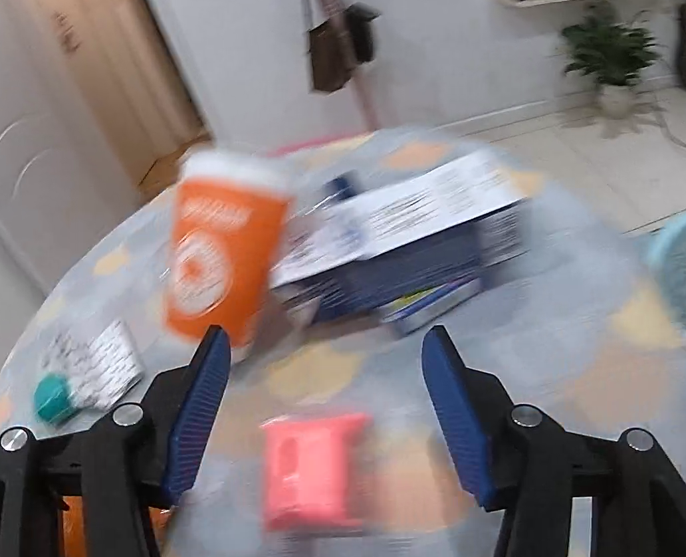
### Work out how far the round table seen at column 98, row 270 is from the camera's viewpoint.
0.391 meters

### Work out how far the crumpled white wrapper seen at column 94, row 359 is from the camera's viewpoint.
0.273 meters

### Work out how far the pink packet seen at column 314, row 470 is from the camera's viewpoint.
0.161 meters

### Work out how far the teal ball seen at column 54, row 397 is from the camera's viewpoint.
0.243 meters

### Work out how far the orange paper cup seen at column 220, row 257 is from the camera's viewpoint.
0.205 meters

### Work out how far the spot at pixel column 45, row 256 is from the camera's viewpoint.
1.394 meters

